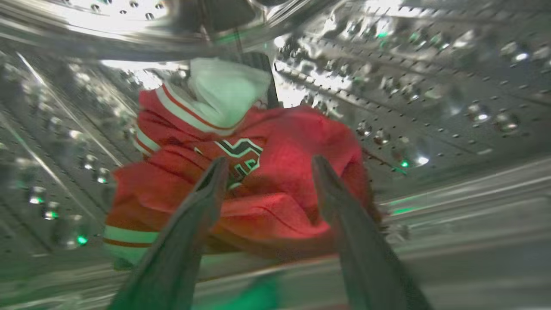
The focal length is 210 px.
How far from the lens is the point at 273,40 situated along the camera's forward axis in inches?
11.61

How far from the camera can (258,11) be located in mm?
273

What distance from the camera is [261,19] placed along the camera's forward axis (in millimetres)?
283

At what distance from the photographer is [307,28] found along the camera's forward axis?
28.5 cm

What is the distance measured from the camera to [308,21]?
0.922 feet

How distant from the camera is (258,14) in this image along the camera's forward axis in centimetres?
27.7

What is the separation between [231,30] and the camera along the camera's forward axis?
0.290m

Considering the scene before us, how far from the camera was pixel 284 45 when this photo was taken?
11.60 inches
